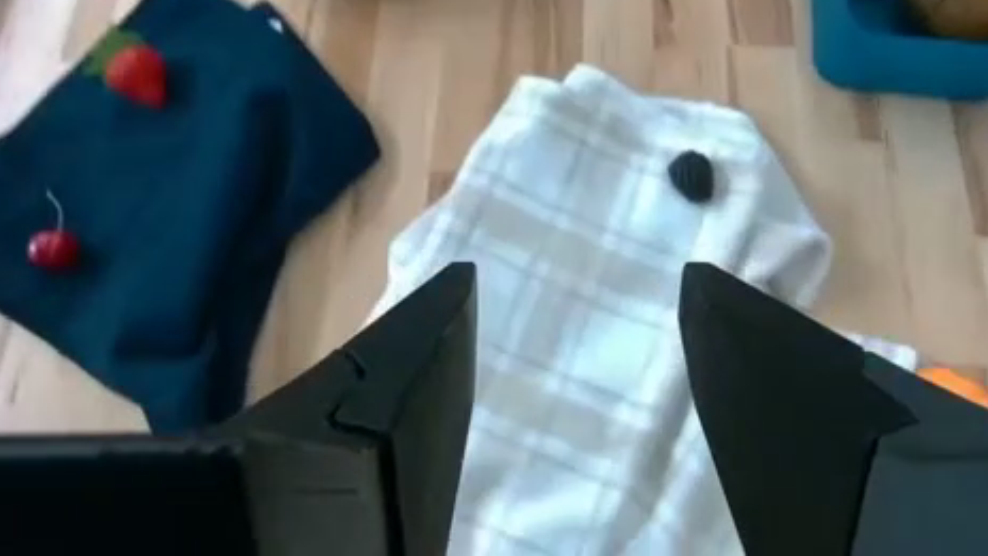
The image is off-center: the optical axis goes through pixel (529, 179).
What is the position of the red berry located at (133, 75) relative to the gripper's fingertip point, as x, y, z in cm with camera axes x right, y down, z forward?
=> [-24.0, -7.9, 29.0]
